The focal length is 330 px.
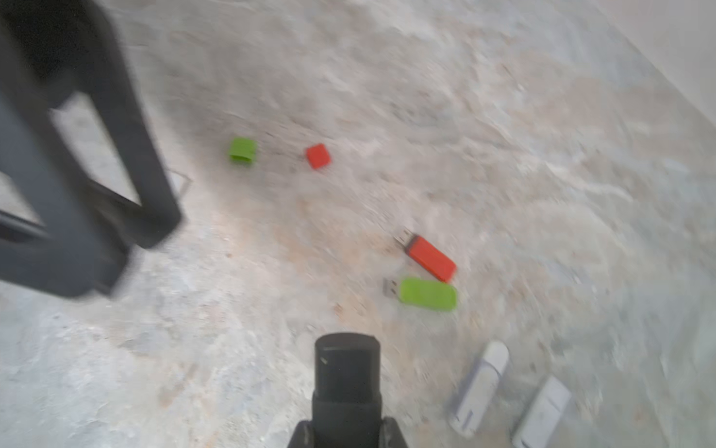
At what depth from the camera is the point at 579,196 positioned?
12.45 inches

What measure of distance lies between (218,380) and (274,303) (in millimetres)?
59

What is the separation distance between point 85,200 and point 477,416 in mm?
247

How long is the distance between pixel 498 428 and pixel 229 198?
10.03 inches

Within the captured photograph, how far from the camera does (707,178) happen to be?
1.158 ft

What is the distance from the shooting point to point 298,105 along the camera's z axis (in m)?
0.297

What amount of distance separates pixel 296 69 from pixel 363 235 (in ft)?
0.533

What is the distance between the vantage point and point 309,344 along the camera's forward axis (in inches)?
8.91

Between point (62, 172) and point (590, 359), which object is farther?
point (590, 359)

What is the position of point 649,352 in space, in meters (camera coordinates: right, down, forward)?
(0.239, 0.099, 0.273)

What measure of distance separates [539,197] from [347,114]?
0.189 metres

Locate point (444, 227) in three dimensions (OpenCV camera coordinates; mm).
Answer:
(72, 4, 280)

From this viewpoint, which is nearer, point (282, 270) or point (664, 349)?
point (282, 270)

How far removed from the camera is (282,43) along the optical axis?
32.0 centimetres

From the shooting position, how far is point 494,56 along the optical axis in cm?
36.0

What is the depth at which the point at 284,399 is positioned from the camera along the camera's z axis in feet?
0.691

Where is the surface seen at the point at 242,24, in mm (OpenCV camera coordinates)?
(-111, -175, 320)

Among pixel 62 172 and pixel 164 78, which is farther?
pixel 164 78

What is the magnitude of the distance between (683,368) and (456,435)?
0.678ft

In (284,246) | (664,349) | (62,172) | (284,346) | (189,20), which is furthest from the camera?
(189,20)

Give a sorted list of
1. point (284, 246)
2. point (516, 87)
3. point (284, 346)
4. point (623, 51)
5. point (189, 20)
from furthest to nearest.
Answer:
point (623, 51) → point (516, 87) → point (189, 20) → point (284, 246) → point (284, 346)

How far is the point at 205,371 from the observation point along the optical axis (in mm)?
208

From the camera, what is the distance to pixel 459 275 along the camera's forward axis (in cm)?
26.6
